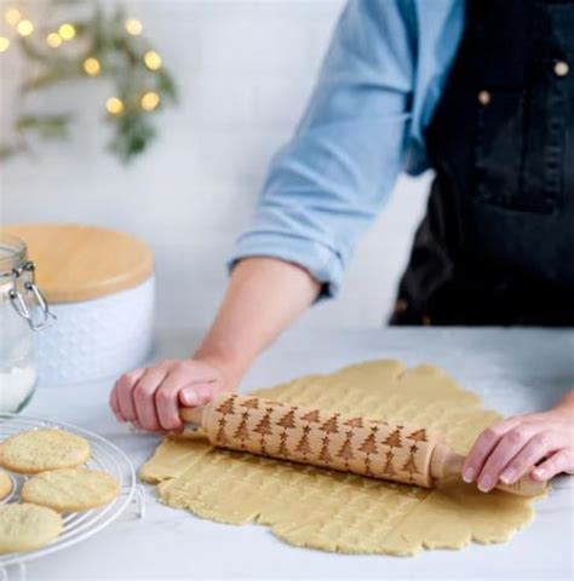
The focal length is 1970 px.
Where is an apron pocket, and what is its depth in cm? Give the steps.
Pixel: (522, 144)
Edges: (511, 210), (537, 61)
Apparent size = √((537 − 511)² + (210 − 61)²) = 151 px
Physical size ≈ 16.4 cm
Depth = focal length × physical size / apparent size = 1970 × 16.4 / 151 = 214.0 cm
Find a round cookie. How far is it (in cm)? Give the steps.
Pixel: (70, 489)
Edges: (22, 490), (119, 488)
Apparent size = √((119 − 22)² + (490 − 488)²) = 97 px
Physical size ≈ 8.3 cm
Depth = focal length × physical size / apparent size = 1970 × 8.3 / 97 = 168.6 cm
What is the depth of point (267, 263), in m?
2.066
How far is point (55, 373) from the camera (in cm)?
201.4
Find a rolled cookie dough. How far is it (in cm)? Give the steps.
Pixel: (337, 492)
Edges: (144, 477), (526, 499)
Apparent size = √((526 − 144)² + (499 − 477)²) = 383 px
Physical size ≈ 34.2 cm
Depth = focal length × physical size / apparent size = 1970 × 34.2 / 383 = 175.9 cm
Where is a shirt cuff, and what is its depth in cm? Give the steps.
Pixel: (294, 254)
Edges: (239, 239), (342, 272)
Apparent size = √((342 − 239)² + (272 − 239)²) = 108 px
Physical size ≈ 11.4 cm
Depth = focal length × physical size / apparent size = 1970 × 11.4 / 108 = 207.9 cm
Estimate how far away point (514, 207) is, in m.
2.153
